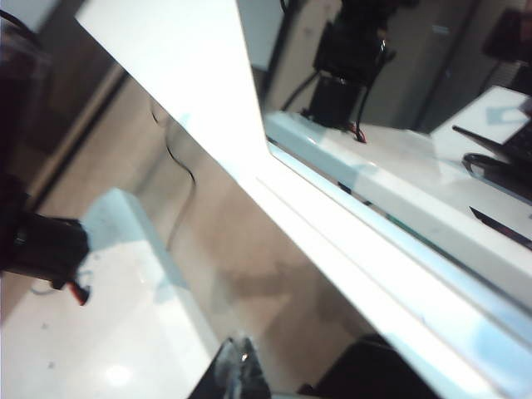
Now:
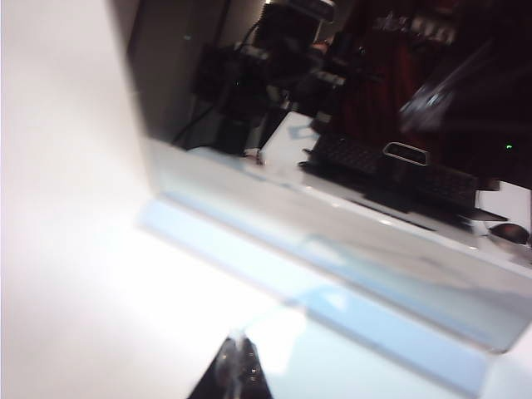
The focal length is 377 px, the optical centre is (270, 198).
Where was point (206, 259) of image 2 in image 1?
out of view
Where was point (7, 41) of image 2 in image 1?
out of view
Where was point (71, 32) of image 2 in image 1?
out of view
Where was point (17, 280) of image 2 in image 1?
out of view
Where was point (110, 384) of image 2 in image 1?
out of view
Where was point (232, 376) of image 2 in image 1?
on the gripper
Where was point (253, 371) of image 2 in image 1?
on the gripper
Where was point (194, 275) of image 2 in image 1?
out of view
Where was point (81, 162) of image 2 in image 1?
out of view
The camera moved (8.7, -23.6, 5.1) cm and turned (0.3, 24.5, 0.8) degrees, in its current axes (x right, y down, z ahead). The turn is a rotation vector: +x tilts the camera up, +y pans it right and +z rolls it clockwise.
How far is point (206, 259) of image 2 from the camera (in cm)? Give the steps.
Same point in image 1: out of view, so can't triangulate
Depth ≈ 20.9 cm
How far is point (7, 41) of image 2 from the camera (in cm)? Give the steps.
Same point in image 1: out of view, so can't triangulate
Depth ≈ 32.9 cm
